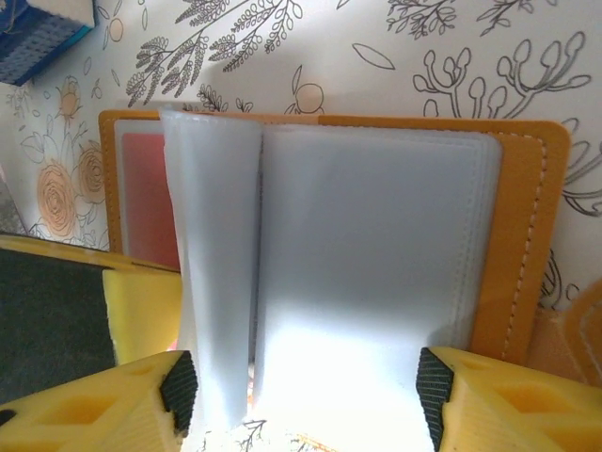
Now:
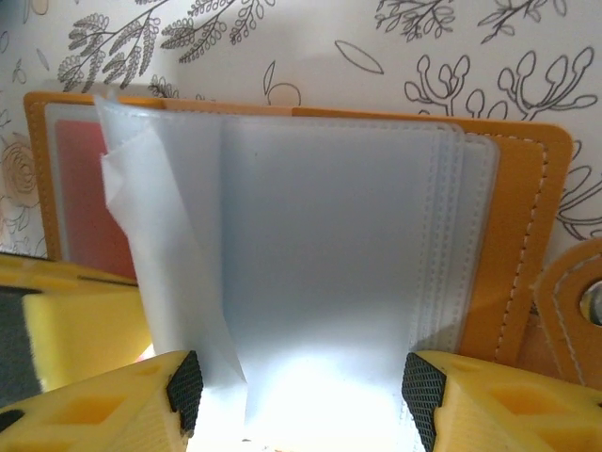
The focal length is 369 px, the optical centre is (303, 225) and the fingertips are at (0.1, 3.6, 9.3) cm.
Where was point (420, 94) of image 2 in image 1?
[427, 85]
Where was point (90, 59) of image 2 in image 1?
[152, 74]
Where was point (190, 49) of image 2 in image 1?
[232, 60]
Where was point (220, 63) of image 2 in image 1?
[256, 70]
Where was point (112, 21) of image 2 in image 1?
[171, 41]
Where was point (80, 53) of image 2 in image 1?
[144, 70]
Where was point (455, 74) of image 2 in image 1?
[458, 65]
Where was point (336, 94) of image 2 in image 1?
[353, 90]
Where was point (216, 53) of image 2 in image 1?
[253, 61]
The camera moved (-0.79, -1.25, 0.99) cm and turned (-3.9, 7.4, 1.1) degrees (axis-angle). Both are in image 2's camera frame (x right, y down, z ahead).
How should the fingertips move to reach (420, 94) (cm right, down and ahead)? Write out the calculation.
Same point in image 1: (427, 85)
Lens distortion: small
With the camera's turn undone = (427, 85) rotated by (3.9, -7.4, -1.1) degrees = (376, 59)
Disparity in x = 376 - 420 = -44 px
Pixels from centre = 376 - 303 = 73 px
Depth = (focal length * move right - pixels from centre * move ahead) / disparity = (369 * (-0.79) - 73 * 0.99) / (-44) = (-291.51 - 72.27) / (-44) = -363.78 / (-44) = 8.3 cm
Right of the camera = (x - centre x) * depth / focal length = (420 - 303) * 8.3 / 369 = 2.6 cm
Down from the camera = (y - centre y) * depth / focal length = (94 - 225) * 8.3 / 369 = -2.9 cm
Offset = (right, down, depth) - fingertips = (2.6, -2.9, 8.3) - (0.1, 3.6, 9.3) = (2.5, -6.5, -1.0) cm
Between the fingers? no
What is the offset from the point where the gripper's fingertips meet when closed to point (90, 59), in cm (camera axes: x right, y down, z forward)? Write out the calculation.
Same point in image 1: (152, 74)
Lens distortion: small
With the camera's turn undone = (152, 74) rotated by (3.9, -7.4, -1.1) degrees = (83, 36)
Disparity in y = 36 - 59 = -23 px
Pixels from centre = 36 - 225 = -189 px
Depth = (focal length * move down - pixels from centre * move ahead) / disparity = (369 * (-1.25) - (-189) * 0.99) / (-23) = (-461.25 - (-187.11)) / (-23) = -274.14 / (-23) = 11.9 cm
Right of the camera = (x - centre x) * depth / focal length = (90 - 303) * 11.9 / 369 = -6.9 cm
Down from the camera = (y - centre y) * depth / focal length = (59 - 225) * 11.9 / 369 = -5.4 cm
Offset = (right, down, depth) - fingertips = (-6.9, -5.4, 11.9) - (0.1, 3.6, 9.3) = (-7.0, -9.0, 2.6) cm
Between the fingers? no
